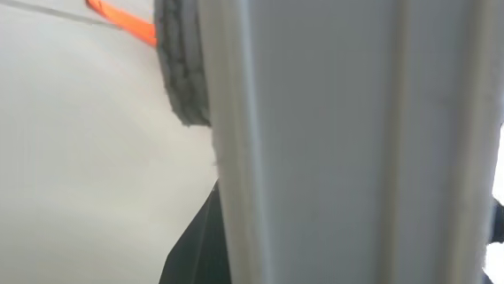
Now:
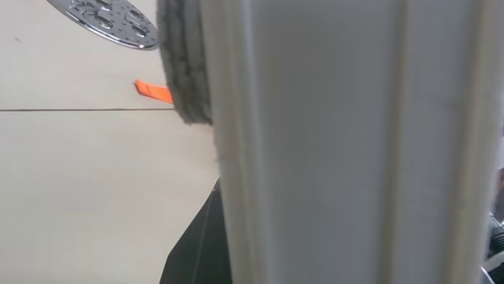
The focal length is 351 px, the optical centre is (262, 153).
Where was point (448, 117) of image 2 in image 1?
moved
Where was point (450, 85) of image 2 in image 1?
moved
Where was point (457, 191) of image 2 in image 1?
moved
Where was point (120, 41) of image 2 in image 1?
out of view
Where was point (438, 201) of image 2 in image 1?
moved
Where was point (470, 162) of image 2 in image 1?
moved
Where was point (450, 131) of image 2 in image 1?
moved
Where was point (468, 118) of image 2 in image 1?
moved
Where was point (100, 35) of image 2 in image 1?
out of view
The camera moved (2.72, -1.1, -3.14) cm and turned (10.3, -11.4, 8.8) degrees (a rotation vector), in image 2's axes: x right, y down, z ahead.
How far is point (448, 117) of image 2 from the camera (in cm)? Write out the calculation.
In image 1: it moved, so can't triangulate
Depth by eye ≈ 4.9 cm
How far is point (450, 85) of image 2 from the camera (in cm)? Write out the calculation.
In image 1: it moved, so can't triangulate
Depth by eye ≈ 4.8 cm
